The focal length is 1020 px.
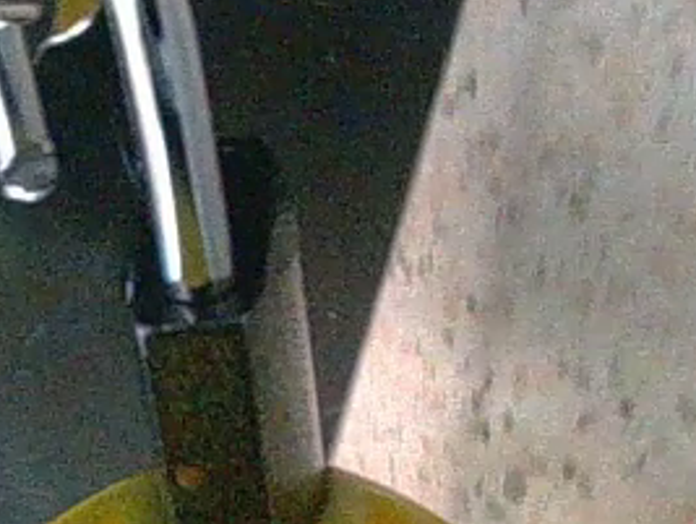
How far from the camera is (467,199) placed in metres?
0.12

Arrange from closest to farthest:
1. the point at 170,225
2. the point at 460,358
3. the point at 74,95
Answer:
the point at 170,225 → the point at 74,95 → the point at 460,358

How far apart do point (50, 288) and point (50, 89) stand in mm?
24

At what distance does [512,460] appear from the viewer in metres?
0.12

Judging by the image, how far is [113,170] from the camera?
0.339 feet

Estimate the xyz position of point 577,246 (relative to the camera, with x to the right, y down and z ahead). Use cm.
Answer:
(2.3, -0.2, 10.6)

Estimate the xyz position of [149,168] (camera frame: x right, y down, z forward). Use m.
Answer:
(-0.014, -0.007, 0.071)

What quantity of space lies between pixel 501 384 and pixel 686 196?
0.111ft

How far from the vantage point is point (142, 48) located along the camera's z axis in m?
0.07

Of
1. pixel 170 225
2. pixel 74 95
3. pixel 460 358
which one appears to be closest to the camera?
pixel 170 225

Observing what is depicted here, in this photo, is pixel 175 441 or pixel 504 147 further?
pixel 504 147

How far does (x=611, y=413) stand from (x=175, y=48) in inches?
2.42

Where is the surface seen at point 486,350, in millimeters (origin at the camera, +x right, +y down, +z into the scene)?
(15, 10, 121)

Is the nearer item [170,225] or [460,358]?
[170,225]

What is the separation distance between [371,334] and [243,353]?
67 mm

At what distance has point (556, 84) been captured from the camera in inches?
4.12

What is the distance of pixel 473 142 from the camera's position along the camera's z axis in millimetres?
116

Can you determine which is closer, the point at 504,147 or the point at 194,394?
the point at 194,394

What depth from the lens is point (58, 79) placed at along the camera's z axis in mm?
95

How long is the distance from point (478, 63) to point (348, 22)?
0.60 inches

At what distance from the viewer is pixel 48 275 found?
0.355ft

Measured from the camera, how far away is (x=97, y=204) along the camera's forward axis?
10.5cm
